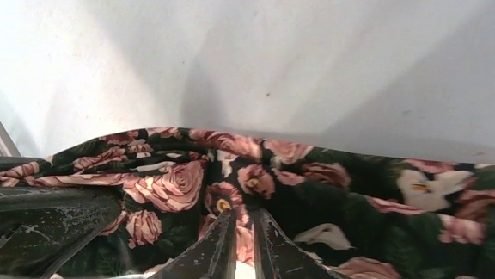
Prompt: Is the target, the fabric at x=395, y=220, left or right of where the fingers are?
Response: right

